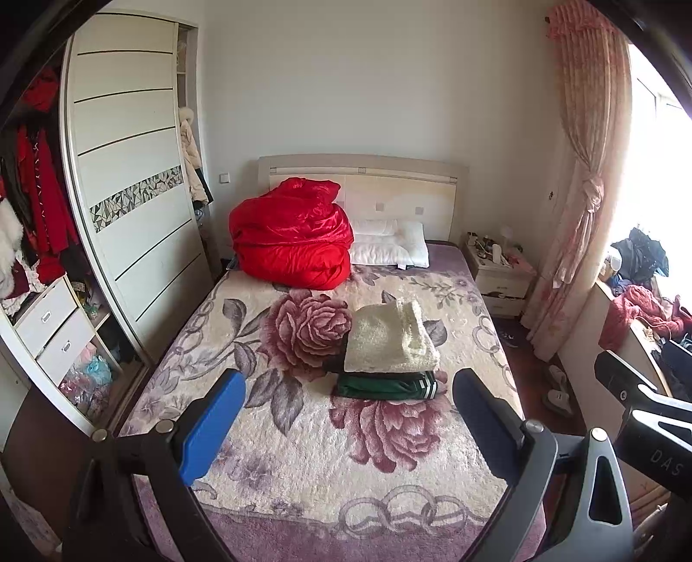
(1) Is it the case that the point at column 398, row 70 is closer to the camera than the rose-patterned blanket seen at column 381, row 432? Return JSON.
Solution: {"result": false}
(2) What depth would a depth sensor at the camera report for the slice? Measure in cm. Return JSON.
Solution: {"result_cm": null}
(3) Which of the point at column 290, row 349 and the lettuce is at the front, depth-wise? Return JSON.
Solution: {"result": null}
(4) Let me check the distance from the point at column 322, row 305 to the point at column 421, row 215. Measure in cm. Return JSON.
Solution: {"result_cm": 90.3}
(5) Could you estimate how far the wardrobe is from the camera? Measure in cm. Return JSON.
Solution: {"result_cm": 94.6}
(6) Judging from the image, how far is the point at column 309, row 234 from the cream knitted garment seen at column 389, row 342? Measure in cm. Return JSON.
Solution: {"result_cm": 58.4}
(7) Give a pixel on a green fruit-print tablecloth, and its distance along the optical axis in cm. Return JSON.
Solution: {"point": null, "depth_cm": null}
